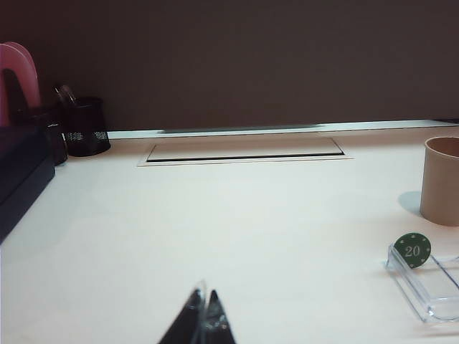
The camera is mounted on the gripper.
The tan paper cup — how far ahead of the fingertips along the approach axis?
about 26.4 centimetres
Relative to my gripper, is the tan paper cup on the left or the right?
right
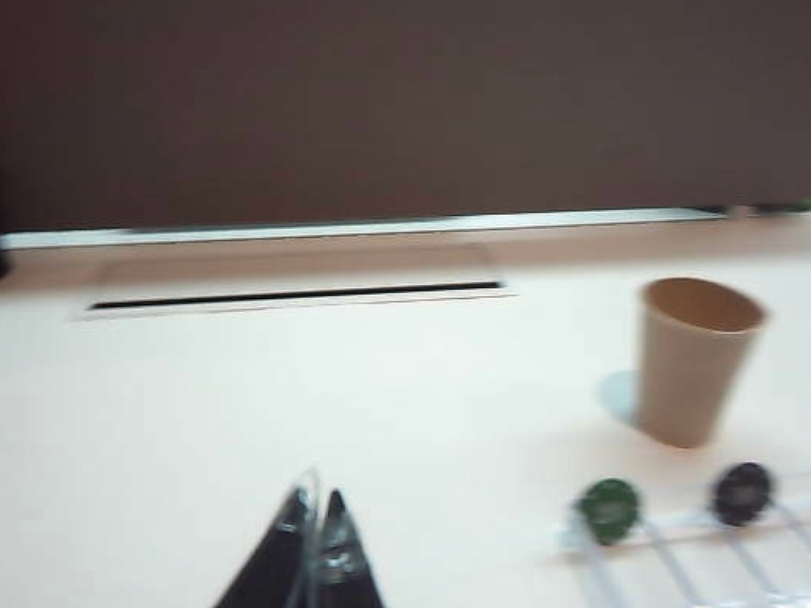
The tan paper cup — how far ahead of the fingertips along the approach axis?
about 27.4 centimetres
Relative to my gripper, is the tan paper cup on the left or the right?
right
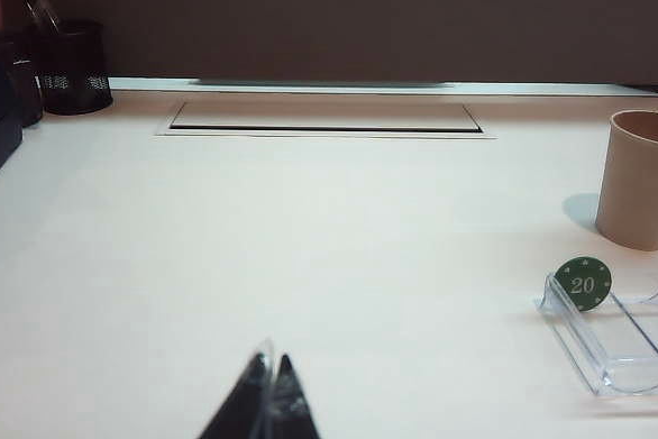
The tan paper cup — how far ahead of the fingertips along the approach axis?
about 26.3 centimetres
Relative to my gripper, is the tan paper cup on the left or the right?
right
